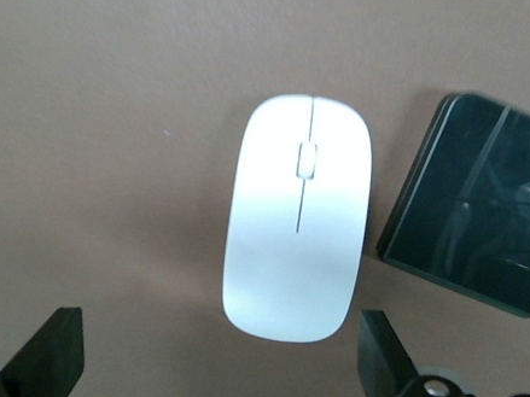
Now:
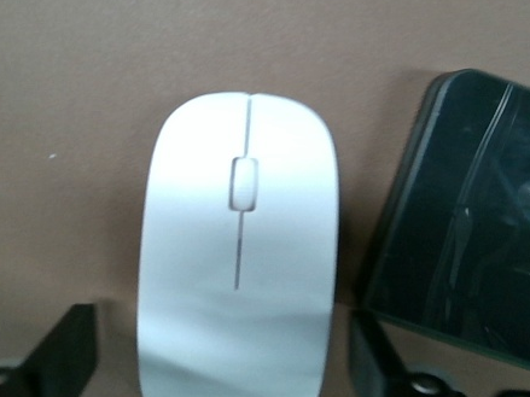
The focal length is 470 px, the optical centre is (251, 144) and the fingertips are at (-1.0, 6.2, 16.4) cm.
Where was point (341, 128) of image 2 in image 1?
[375, 126]
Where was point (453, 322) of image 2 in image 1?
[453, 278]
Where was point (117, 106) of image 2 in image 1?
[216, 100]
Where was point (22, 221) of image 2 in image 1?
[142, 178]
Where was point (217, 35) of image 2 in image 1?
[290, 52]
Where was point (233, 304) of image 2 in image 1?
[293, 243]
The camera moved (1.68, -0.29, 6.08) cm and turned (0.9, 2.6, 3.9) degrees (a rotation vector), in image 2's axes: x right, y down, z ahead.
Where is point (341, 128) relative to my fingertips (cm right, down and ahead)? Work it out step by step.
Match in image 1: (375, 126)
Lens distortion: small, but there's too little parallax to triangulate reliably
Estimated depth ≈ 15.8 cm
Right of the camera = (x - centre x) · depth / focal length = (341 - 251) · 15.8 / 470 = 3.0 cm
Down from the camera = (y - centre y) · depth / focal length = (128 - 144) · 15.8 / 470 = -0.5 cm
From the fingertips = (right, down, depth) - fingertips = (3.0, -0.5, 15.8) - (-1.0, 6.2, 16.4) = (4.0, -6.7, -0.6) cm
Between the fingers? no
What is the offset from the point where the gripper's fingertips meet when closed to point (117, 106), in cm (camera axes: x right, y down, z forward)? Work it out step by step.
Match in image 1: (216, 100)
Lens distortion: small
With the camera's turn undone = (216, 100) rotated by (-0.9, -2.6, -3.9) degrees = (192, 110)
Parallax in x = 192 - 117 = 75 px
Pixels from centre = 192 - 251 = -59 px
Depth = (focal length · move right - pixels from centre · move ahead) / parallax = (470 · 1.68 - (-59) · 6.08) / 75 = (789.6 - (-358.72)) / 75 = 1148.32 / 75 = 15.3 cm
Right of the camera = (x - centre x) · depth / focal length = (117 - 251) · 15.3 / 470 = -4.4 cm
Down from the camera = (y - centre y) · depth / focal length = (106 - 144) · 15.3 / 470 = -1.2 cm
From the fingertips = (right, down, depth) - fingertips = (-4.4, -1.2, 15.3) - (-1.0, 6.2, 16.4) = (-3.4, -7.4, -1.1) cm
Between the fingers? no
